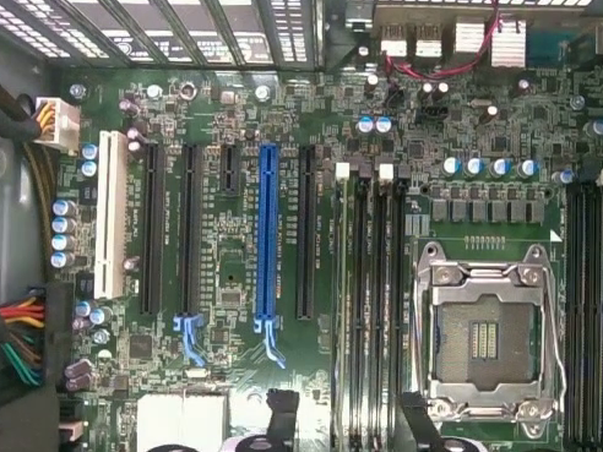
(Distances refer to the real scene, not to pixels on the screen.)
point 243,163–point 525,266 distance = 15.9 cm.
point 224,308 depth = 25.9 cm.
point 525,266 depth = 24.8 cm.
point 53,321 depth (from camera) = 24.2 cm.
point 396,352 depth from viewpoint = 25.3 cm.
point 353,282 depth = 25.5 cm.
